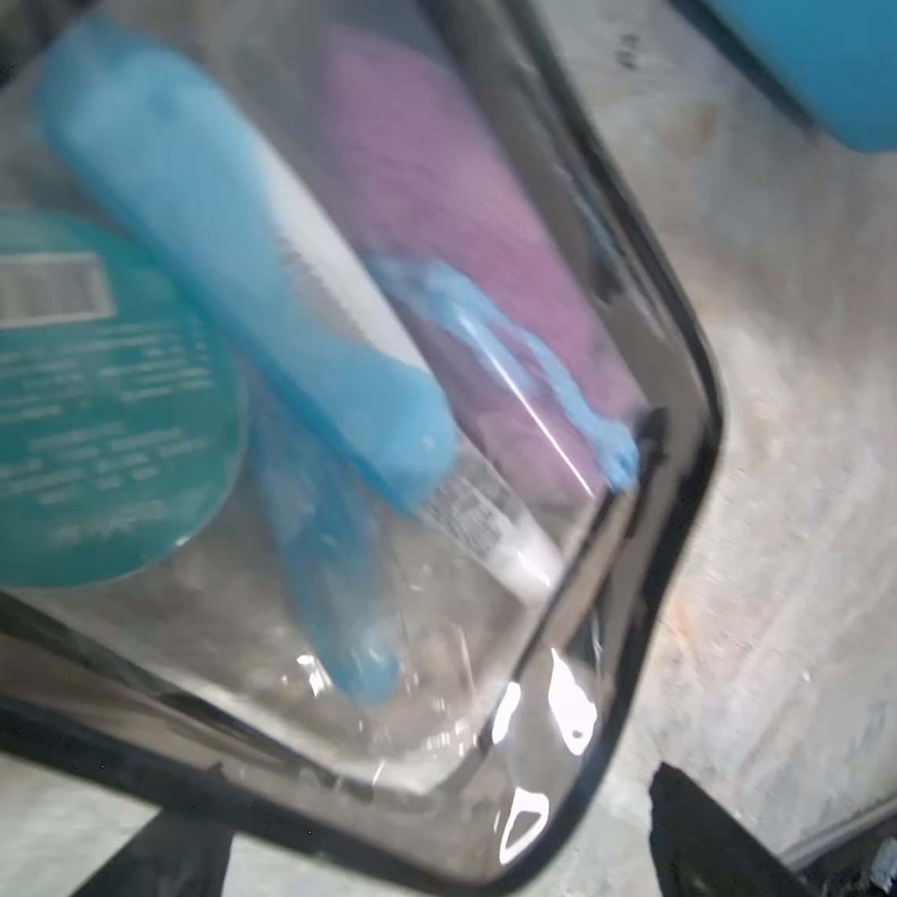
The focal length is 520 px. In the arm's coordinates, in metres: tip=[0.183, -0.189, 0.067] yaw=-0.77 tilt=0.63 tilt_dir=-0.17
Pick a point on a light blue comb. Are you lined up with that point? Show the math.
Light blue comb: pixel (240, 266)
Spot straight below the gripper: (336, 665)
Offset right in the image ≈ -0.023 m
Offset up in the image ≈ 0.090 m
Image right, in the arm's axes = (cos(yaw), sin(yaw)) = (cos(-0.77), sin(-0.77)) = (0.718, -0.696)
Image up, in the arm's axes = (-sin(yaw), cos(yaw)) = (0.696, 0.718)
Move = offset right × image right + offset up × image up = -0.023 × (0.718, -0.696) + 0.090 × (0.696, 0.718) = (0.046, 0.081) m
Goal = tip + move = (0.183, -0.189) + (0.046, 0.081) = (0.229, -0.108) m
Distance to move = √(0.046² + 0.081²) = 0.093 m
Lined up (within 0.02 m)? 0.093 ≥ 0.02, so no
